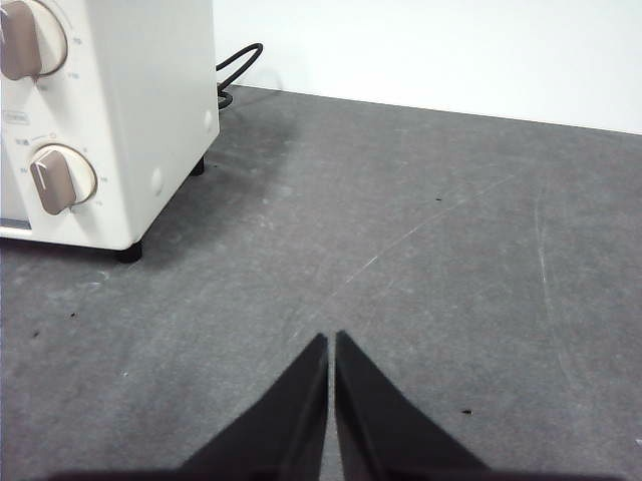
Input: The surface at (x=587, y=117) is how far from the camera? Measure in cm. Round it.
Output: 67 centimeters
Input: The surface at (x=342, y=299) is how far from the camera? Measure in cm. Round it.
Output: 32 centimeters
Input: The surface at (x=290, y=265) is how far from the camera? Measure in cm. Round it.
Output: 34 centimeters
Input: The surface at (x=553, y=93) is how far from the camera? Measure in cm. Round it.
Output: 66 centimeters
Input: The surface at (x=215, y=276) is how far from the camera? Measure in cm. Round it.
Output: 32 centimeters
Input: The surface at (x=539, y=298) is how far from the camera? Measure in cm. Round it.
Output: 34 centimeters
